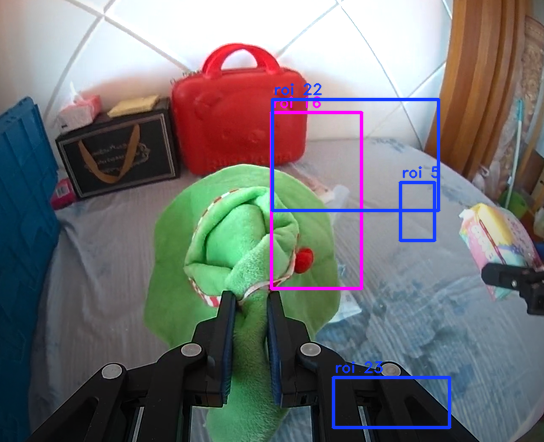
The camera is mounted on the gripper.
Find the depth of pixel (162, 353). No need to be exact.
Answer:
About 297 mm.
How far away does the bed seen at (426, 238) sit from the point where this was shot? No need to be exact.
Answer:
About 484 mm.
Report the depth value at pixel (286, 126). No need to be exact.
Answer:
About 551 mm.
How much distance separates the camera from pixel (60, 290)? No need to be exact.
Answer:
About 339 mm.
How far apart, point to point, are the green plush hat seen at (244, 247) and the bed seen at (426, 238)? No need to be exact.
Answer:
About 492 mm.
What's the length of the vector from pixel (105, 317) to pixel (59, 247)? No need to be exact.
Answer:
About 223 mm.
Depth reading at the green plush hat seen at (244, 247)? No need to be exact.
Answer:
About 132 mm.
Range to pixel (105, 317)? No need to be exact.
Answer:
About 322 mm.
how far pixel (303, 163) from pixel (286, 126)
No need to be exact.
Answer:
About 141 mm.
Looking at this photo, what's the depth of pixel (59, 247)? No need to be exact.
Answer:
About 405 mm.
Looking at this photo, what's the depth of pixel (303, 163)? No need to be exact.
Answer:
About 671 mm.
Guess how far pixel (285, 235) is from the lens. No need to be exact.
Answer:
About 143 mm.
